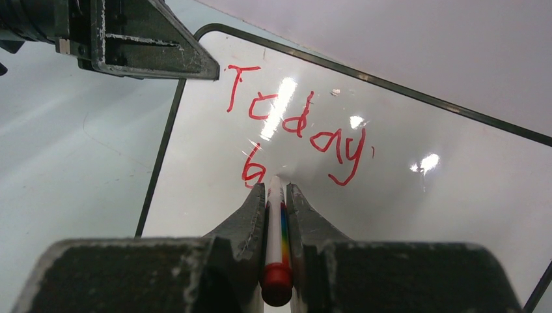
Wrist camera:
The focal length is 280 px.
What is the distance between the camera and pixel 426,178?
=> 19.2 centimeters
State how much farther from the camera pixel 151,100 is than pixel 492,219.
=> 22.1 centimeters
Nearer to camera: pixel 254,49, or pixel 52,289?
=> Pixel 52,289
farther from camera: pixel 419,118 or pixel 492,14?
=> Pixel 492,14
